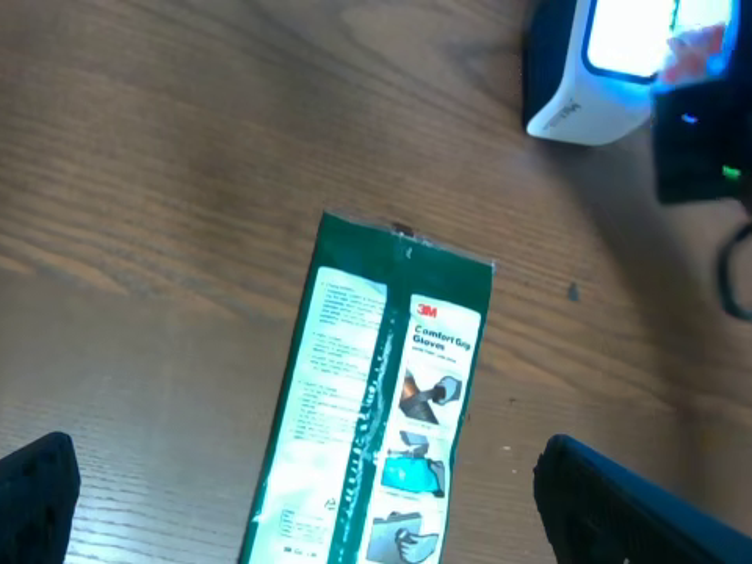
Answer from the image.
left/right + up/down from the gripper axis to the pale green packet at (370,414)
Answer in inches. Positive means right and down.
[1.8, 6.4]
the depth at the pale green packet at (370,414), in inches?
13.8
